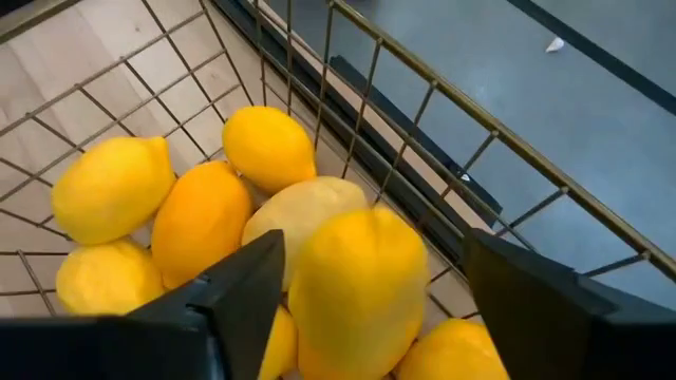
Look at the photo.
Question: Find the gripper displacement, left-right and up-down in the camera view, that aligns it with the yellow lemon at (109, 280). In cm, please.
Answer: left 13.3 cm; down 5.3 cm

Question: Is the fingertip distance to the yellow fruit at (111, 189) shorter than 8 cm? (yes/no)
Answer: no

Question: what is distance of the yellow lemon at (109, 280) to the camera
In cm, please.
Answer: about 18.1 cm

